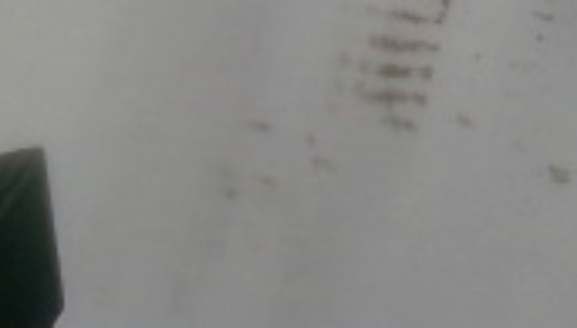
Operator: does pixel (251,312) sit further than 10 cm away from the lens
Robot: yep
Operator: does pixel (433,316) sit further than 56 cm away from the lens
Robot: nope
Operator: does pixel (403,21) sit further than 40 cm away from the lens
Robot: nope
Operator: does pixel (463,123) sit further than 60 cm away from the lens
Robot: nope
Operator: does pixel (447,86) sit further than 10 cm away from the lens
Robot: yep
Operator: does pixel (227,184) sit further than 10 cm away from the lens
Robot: yep
